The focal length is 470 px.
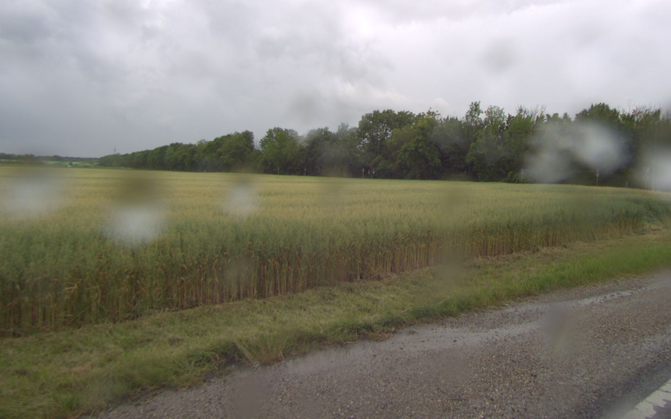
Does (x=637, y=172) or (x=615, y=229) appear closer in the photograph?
(x=615, y=229)

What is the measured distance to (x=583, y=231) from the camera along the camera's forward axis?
43.3 feet

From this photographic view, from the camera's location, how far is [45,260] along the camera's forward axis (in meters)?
5.43

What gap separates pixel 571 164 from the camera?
65214mm

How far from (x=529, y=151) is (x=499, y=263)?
67885 millimetres

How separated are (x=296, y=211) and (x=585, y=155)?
6272 centimetres

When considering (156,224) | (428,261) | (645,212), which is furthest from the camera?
(645,212)

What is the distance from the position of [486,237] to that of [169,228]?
23.7 ft

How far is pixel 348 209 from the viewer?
11048 millimetres

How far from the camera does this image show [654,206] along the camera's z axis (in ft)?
62.5

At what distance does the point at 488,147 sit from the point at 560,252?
229 ft

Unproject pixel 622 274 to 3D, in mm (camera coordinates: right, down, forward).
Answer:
(4956, 1075, 7885)

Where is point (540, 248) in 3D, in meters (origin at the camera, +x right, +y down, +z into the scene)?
(5.14, 0.95, 11.48)

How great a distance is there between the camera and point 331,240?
315 inches

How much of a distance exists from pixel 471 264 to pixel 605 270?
95.5 inches

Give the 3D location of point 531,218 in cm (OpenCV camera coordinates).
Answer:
(502, 23, 1170)

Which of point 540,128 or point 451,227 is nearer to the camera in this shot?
point 451,227

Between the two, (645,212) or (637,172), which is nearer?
(645,212)

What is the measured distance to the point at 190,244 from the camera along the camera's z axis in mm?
6572

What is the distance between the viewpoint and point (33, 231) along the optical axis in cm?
611

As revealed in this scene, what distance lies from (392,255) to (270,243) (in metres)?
2.56

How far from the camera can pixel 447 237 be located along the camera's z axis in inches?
394

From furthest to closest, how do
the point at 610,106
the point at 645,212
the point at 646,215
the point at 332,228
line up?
the point at 610,106
the point at 646,215
the point at 645,212
the point at 332,228
